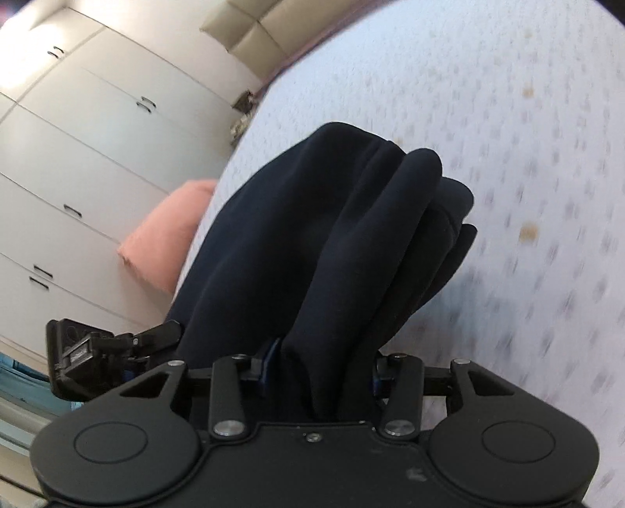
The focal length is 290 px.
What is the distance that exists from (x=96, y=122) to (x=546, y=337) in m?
2.105

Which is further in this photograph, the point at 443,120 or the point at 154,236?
the point at 154,236

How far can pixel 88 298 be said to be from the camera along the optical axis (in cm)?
115.0

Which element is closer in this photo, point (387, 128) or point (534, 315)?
point (534, 315)

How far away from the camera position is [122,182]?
4.404 feet

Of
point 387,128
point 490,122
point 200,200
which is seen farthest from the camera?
point 200,200

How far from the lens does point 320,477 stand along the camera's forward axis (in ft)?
0.155

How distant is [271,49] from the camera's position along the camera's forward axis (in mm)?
1248

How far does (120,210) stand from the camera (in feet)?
4.354

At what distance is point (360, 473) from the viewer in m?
0.048

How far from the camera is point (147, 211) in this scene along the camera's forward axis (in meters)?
1.444

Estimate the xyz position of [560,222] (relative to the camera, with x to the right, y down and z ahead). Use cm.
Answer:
(23.3, -4.9, 20.2)

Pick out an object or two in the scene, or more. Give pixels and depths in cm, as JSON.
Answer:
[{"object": "pink cushion", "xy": [164, 242], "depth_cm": 110.6}]

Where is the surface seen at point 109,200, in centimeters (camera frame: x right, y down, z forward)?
(-116.6, -40.7, 128.2)

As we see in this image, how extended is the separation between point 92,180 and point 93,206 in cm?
16.1

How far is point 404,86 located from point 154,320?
154.5cm

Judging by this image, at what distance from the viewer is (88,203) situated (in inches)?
46.90

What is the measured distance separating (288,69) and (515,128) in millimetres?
1446
